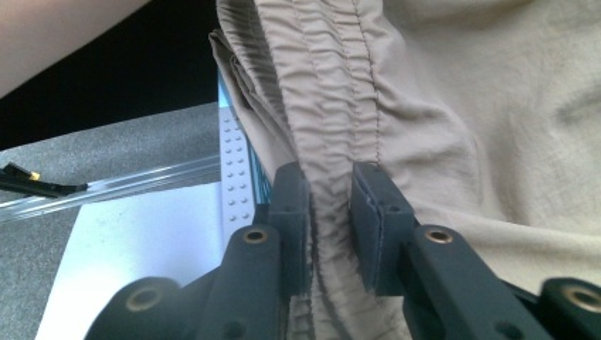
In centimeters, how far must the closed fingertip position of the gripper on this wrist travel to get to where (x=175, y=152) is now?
118.0

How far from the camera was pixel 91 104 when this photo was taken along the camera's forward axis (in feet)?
3.47

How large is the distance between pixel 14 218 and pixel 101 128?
1.472 feet

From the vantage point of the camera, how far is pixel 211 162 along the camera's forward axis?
44.64 inches

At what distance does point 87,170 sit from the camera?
1.16 m

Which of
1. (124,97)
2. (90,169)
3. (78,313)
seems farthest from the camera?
(90,169)

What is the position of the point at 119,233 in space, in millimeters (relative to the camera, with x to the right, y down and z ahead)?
(-117, 41, 199)

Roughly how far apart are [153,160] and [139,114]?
0.18 metres

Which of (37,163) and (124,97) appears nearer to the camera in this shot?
(124,97)

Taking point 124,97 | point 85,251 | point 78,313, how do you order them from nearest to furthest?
point 78,313 < point 85,251 < point 124,97

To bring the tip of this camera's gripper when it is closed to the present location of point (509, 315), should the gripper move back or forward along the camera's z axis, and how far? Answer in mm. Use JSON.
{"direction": "back", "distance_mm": 66}

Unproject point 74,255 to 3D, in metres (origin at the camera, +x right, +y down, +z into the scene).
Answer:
(-0.139, 0.053, 0.189)

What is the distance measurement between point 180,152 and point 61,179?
1.449ft

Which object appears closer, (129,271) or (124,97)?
(129,271)

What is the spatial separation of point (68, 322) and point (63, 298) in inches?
0.58

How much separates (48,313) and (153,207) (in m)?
0.08

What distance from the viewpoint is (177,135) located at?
1.23 m

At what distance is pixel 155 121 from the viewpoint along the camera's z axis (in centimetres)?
129.2

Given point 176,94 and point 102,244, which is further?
point 176,94

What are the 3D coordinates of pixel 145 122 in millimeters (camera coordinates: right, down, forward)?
(-651, -198, 1292)

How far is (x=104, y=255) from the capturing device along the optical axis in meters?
0.19

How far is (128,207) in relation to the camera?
21.2cm

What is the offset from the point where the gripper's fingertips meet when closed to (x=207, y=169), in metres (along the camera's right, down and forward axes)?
(-0.343, -0.007, 1.004)

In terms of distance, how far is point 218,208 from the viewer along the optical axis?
20.7 centimetres

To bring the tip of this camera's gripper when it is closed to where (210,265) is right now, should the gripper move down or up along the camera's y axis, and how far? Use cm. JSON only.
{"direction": "down", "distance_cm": 5.1}

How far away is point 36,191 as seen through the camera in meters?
1.03

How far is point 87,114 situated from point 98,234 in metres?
1.12
